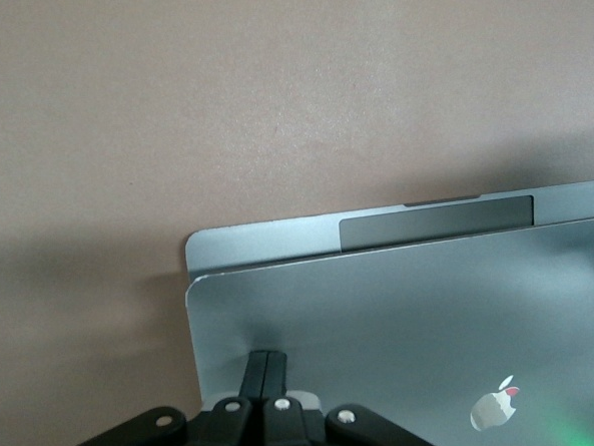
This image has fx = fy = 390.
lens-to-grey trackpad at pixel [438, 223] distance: 24 cm
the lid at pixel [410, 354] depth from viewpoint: 21 cm
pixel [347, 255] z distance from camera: 19 cm
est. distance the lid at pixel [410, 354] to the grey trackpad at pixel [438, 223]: 8 cm
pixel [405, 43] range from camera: 23 cm
